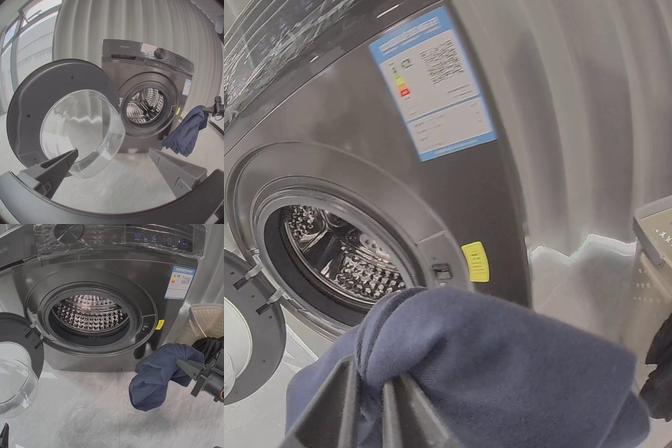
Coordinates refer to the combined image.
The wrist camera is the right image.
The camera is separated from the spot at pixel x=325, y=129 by 20 cm.
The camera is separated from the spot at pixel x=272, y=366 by 40 cm.
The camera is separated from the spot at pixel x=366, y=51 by 16 cm.
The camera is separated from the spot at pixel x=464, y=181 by 22 cm.
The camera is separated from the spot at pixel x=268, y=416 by 51 cm.
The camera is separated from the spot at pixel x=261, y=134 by 21 cm.
